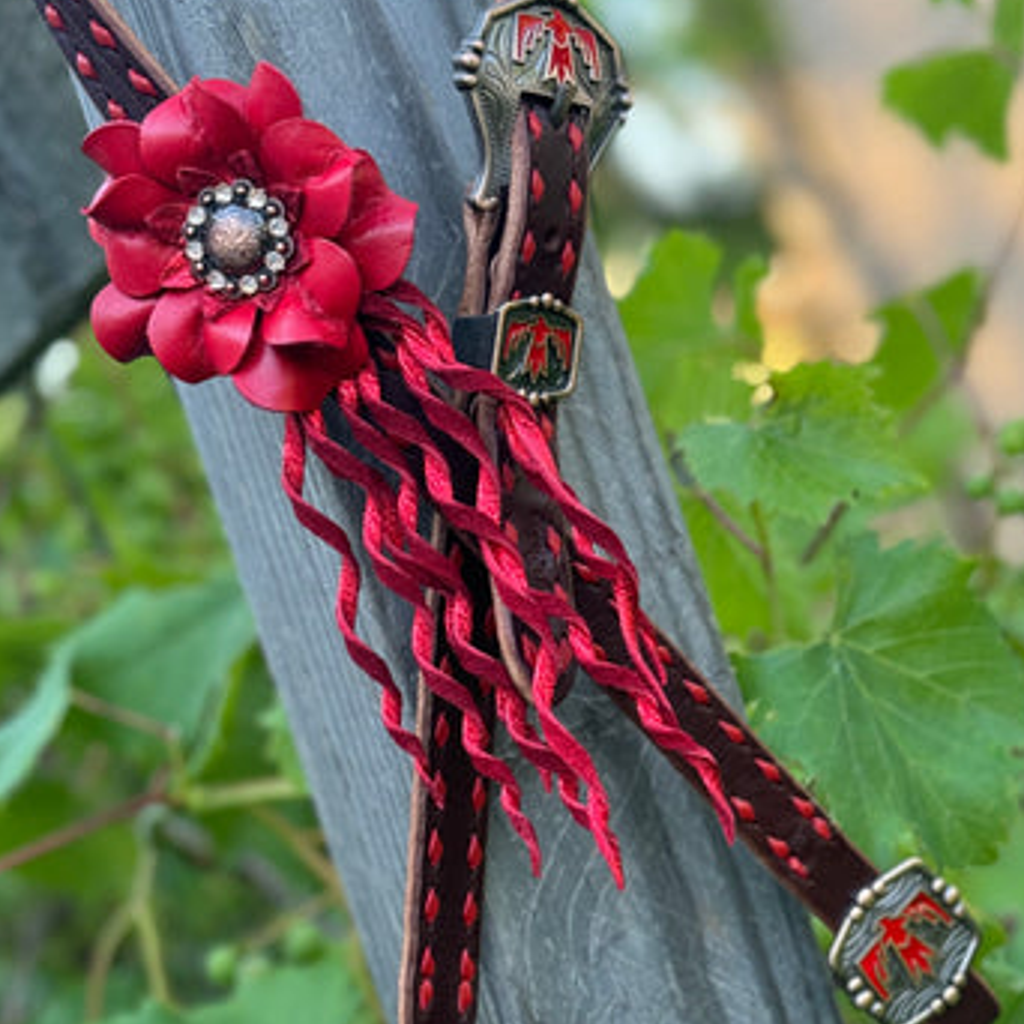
Determine whether the red leather flower is positioned at a distance of less than 100 cm from the camera. (Y/N)
Answer: Y
Where along the depth axis is the point at 208,205, counting from the camera? (Unit: cm)
Answer: about 55.3 cm
Camera distance of the red fringe? (Unit: cm)
Answer: about 55.8 cm
Give the depth of the buckle near 537,70 relative to the camera. (Unit: cm)
Answer: about 56.4 cm
How far is the red leather flower near 241,241 located from the red fringe near 438,567? (Unit: cm)
Answer: about 8.5 cm
